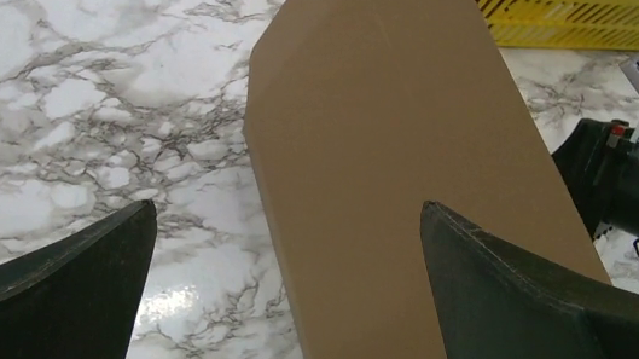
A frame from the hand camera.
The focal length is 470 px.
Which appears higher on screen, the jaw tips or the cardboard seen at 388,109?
the cardboard seen at 388,109
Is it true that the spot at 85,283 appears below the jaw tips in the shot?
yes
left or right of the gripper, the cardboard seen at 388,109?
right
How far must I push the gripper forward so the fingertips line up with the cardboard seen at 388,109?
0.097 m
